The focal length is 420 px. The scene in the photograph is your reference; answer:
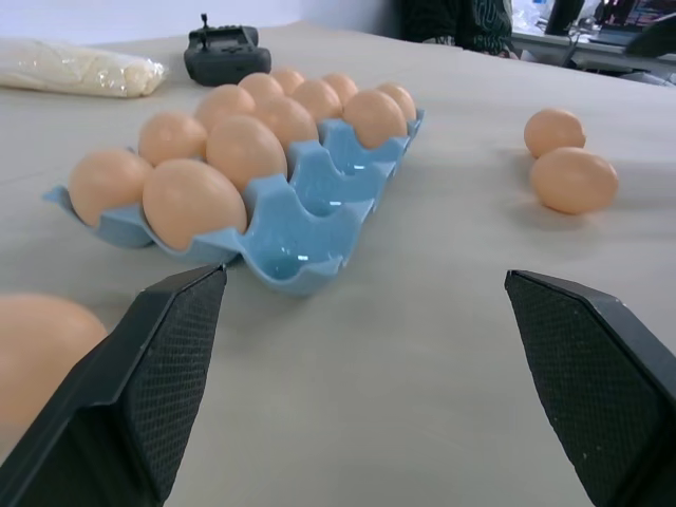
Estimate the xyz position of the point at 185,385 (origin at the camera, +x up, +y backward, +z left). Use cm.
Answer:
(-2.4, -7.5, 2.7)

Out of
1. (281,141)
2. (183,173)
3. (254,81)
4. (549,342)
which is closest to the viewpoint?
(549,342)

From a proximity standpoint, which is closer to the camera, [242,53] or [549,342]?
[549,342]

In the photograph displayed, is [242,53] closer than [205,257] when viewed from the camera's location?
No

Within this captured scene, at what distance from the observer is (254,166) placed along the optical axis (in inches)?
7.57

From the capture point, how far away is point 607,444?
0.065 meters

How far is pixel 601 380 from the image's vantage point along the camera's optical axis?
0.067 metres

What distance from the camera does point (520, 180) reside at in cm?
28.5

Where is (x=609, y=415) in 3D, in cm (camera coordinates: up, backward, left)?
(-2.6, -6.5, -4.3)

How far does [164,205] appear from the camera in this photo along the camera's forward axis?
16.7cm

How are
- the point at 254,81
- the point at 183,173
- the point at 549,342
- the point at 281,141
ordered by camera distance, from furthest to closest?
the point at 254,81, the point at 281,141, the point at 183,173, the point at 549,342

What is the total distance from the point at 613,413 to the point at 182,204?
0.502 ft

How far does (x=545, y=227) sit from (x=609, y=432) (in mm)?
190

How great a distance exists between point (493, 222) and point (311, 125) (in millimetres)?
117

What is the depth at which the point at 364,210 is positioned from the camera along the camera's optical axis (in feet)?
0.573

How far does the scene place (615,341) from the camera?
0.064 metres

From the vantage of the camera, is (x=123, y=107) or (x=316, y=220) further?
(x=123, y=107)

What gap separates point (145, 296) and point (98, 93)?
40.7cm

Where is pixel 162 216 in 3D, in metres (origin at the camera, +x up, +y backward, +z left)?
(0.015, -0.168, 0.070)

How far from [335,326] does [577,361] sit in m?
0.099

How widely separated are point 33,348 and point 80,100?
36.6 cm

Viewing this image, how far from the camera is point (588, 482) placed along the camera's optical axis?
0.070 meters

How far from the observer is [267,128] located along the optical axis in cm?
22.1
